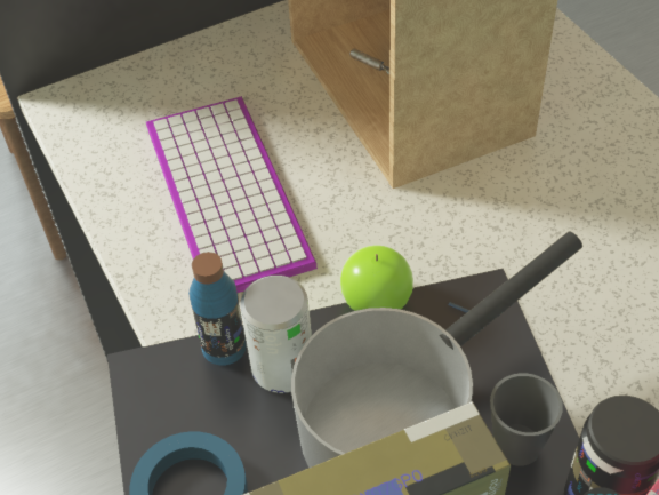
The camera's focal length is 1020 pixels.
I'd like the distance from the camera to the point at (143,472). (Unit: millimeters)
986mm
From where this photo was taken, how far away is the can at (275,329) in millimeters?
972mm
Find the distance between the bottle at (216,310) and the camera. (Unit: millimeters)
1013mm
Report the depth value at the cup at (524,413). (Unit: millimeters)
1012mm
